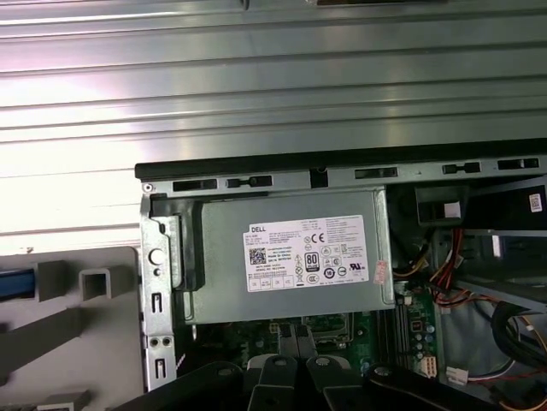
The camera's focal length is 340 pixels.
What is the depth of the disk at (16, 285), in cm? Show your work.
Physical size ≈ 2.5 cm
Opposite edges: (15, 270), (18, 298)
Size in pixels = √((18 − 15)² + (298 − 270)²) = 28 px
Depth = focal length × physical size ÷ size in pixels = 340 × 2.5 ÷ 28 = 30.4 cm
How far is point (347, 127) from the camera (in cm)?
38.2
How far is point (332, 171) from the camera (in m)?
0.208
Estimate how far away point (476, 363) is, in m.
0.364
